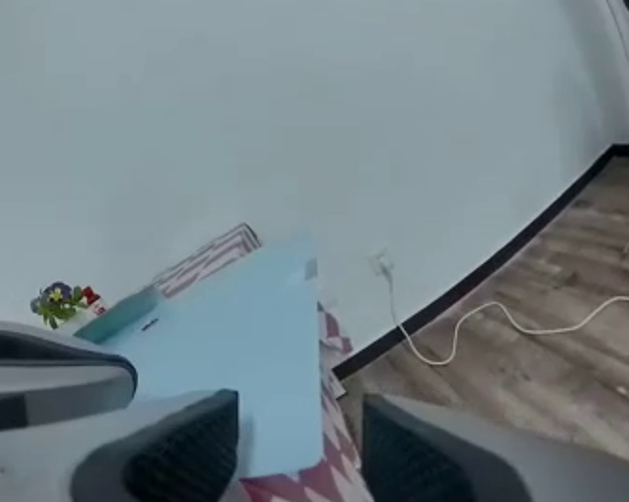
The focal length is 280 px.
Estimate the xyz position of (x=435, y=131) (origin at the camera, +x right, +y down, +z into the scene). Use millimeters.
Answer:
(443, -439, 964)

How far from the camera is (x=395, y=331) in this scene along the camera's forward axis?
3.657 ft

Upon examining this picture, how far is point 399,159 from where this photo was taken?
37.54 inches

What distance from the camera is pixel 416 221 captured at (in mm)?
1021

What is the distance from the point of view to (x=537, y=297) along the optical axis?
95.8 centimetres

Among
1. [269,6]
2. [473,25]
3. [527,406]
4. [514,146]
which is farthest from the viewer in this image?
[514,146]

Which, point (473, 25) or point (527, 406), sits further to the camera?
point (473, 25)

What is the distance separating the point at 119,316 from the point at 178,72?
725 millimetres

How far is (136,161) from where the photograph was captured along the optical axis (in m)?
0.755

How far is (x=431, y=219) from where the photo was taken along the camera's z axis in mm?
1036

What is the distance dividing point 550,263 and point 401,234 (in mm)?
717

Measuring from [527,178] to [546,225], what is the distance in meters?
0.298

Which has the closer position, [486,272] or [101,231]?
[101,231]

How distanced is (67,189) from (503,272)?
1.708 metres

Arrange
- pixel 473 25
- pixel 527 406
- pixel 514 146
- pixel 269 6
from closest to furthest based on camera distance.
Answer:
pixel 527 406
pixel 269 6
pixel 473 25
pixel 514 146

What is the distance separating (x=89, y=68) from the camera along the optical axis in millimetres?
651

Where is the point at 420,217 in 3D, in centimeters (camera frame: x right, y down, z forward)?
(39.1, -12.3, 102.1)

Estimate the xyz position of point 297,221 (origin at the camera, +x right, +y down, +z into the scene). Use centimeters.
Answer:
(-5.4, -9.5, 91.3)

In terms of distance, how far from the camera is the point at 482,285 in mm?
1166

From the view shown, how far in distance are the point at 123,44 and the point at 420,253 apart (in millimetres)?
1240

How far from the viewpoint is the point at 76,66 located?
63.7cm

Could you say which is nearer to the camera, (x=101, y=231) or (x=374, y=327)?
(x=101, y=231)

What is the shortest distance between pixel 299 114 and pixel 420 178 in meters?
0.481
